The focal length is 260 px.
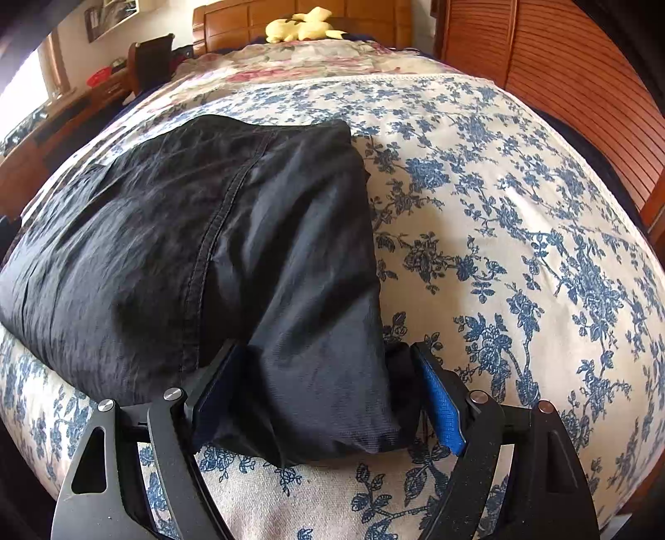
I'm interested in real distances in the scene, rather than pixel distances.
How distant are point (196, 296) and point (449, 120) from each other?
0.426 metres

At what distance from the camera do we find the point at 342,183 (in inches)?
6.35

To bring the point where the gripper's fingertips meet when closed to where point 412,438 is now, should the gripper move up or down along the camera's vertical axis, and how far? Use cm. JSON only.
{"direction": "down", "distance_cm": 3.3}

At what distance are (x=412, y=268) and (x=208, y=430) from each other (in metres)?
0.155

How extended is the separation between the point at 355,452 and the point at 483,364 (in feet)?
0.284

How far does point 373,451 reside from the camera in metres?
0.079

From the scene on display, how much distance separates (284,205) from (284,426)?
12.0 cm

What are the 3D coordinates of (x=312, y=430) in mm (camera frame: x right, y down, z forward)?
(-5, 60, 87)

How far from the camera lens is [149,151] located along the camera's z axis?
197 mm

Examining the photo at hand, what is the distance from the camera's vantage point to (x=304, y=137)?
200mm

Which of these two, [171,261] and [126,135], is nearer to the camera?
[171,261]

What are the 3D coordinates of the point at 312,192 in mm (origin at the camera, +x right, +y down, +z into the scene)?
(-8, -52, 155)

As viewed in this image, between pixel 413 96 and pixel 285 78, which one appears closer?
pixel 413 96

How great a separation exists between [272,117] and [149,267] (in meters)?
0.349

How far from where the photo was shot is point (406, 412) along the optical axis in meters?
0.092

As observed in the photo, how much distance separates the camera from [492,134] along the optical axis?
0.956 feet

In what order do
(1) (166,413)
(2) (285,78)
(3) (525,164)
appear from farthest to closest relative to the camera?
(2) (285,78)
(3) (525,164)
(1) (166,413)

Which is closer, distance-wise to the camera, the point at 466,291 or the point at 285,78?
the point at 466,291

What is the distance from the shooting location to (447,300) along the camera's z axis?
15.2cm

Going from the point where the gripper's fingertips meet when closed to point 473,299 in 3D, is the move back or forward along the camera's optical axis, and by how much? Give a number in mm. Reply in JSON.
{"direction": "forward", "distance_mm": 20}

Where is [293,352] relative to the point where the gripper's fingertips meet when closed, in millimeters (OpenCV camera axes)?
(-15, -4, -23)

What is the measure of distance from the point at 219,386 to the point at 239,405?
0.022 meters

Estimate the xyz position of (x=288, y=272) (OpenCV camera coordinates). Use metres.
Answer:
(-0.019, -0.002, 0.128)

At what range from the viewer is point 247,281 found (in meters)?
0.128

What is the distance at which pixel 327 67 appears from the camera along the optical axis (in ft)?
2.160

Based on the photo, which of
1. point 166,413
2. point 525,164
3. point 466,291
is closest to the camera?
point 166,413

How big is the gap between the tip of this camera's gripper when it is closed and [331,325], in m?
0.025
